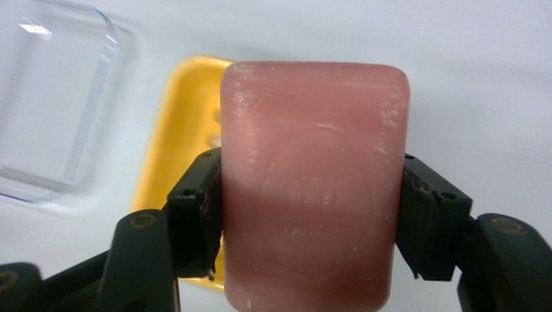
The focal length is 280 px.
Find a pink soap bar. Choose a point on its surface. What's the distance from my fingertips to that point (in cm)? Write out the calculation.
Where the fingertips would meet: at (297, 172), depth ≈ 11.2 cm
Pink soap bar: at (315, 115), depth ≈ 6.4 cm
Ahead = object depth - fingertip depth = 6.4 - 11.2 = -4.8 cm
Right of the fingertips ≈ 0.0 cm
Down from the fingertips ≈ -1.6 cm
Straight-line distance = √(ahead² + right² + down²) = √((-4.8)² + 0.0² + (-1.6)²) = 5.1 cm
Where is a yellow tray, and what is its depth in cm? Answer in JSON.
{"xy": [186, 134], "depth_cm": 18.5}
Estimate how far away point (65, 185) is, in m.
0.205
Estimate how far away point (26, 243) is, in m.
0.203
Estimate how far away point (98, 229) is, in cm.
20.1
